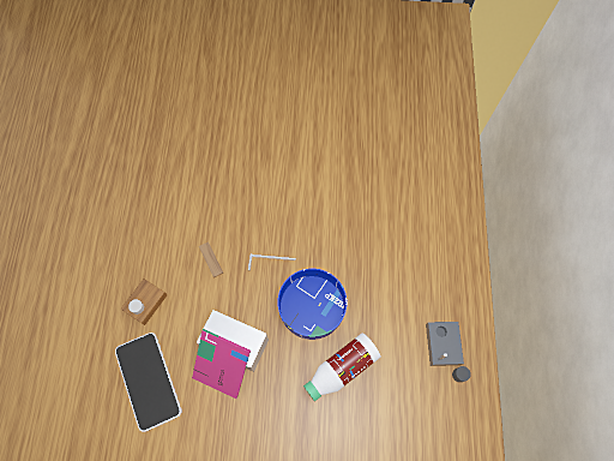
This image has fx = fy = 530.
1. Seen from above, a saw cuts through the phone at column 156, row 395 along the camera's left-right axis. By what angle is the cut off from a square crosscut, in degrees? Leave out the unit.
25
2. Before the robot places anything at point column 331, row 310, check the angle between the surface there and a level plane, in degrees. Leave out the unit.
0
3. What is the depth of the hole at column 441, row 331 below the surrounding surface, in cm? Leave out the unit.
1.1
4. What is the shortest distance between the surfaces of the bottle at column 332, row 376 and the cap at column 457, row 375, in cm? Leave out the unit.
12.2
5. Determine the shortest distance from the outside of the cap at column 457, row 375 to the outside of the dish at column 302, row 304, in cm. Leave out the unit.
19.8
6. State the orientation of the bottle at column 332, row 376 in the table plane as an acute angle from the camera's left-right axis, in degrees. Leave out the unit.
37
